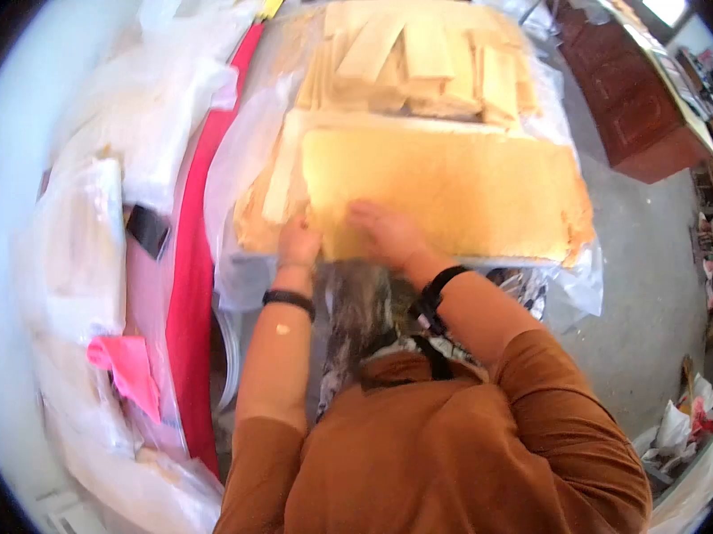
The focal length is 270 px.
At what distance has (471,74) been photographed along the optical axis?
1.579 ft

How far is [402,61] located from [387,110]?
12.6 cm

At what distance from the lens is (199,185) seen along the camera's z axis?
1.504 feet

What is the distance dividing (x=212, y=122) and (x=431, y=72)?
0.483m

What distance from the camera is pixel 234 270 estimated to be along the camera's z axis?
51.3 cm

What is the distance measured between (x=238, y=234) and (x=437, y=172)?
42.9cm

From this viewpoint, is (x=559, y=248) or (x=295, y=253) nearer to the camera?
(x=295, y=253)

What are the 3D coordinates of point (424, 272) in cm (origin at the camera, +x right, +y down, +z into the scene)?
(11.6, 1.0, 45.8)

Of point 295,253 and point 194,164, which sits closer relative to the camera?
point 295,253

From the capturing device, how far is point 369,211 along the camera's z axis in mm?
464

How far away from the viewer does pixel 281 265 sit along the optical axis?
414mm

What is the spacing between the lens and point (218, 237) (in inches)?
16.39

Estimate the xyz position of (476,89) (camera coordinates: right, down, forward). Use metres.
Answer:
(0.256, -0.387, 0.461)

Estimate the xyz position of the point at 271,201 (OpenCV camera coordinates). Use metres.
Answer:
(-0.175, -0.133, 0.530)

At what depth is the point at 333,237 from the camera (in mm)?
518

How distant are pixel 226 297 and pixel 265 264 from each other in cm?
11.5

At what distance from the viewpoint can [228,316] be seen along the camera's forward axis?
0.656 metres

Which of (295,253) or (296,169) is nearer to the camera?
(295,253)

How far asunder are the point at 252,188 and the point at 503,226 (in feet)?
1.738

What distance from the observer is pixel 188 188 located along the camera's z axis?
1.472 feet

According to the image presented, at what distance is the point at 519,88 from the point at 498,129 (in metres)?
0.177
